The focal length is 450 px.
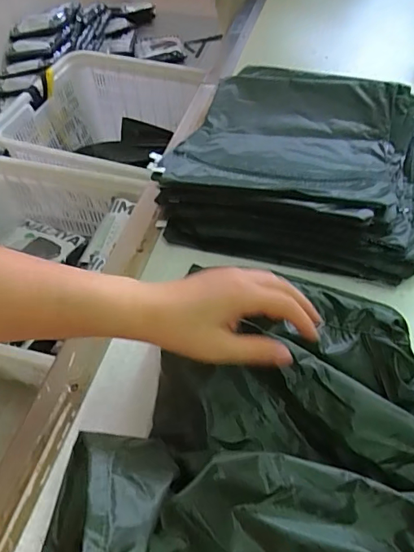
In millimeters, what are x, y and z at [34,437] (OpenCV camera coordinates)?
(-160, 149, 416)

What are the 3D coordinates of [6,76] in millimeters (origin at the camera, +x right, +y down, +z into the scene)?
(-835, -830, 1884)

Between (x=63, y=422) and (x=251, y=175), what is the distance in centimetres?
35.4

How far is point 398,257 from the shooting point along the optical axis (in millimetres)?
491

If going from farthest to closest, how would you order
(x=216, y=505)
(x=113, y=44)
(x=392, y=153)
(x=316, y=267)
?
(x=113, y=44) → (x=392, y=153) → (x=316, y=267) → (x=216, y=505)

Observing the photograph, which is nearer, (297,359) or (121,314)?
(121,314)

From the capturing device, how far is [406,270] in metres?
0.50

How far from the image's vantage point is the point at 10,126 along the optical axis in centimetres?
157.7

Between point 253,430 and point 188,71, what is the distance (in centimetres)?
153.5

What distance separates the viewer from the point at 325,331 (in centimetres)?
41.9

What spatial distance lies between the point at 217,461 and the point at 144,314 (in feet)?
0.37

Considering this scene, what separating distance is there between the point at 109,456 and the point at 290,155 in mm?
465

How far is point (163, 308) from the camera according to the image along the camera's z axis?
31.4 cm

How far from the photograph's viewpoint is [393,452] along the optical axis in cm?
35.8

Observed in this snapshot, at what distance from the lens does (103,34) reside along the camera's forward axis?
226.1 cm

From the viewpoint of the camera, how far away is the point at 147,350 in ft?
1.51

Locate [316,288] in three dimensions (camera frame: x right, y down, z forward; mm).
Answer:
(109, 12, 443)

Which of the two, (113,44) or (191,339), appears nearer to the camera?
(191,339)

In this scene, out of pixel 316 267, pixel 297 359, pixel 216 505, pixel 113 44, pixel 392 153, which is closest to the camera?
pixel 216 505

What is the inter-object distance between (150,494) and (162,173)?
37.0 centimetres

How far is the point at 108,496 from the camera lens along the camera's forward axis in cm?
27.1

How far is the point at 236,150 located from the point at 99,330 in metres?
0.39

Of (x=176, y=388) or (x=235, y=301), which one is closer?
(x=235, y=301)
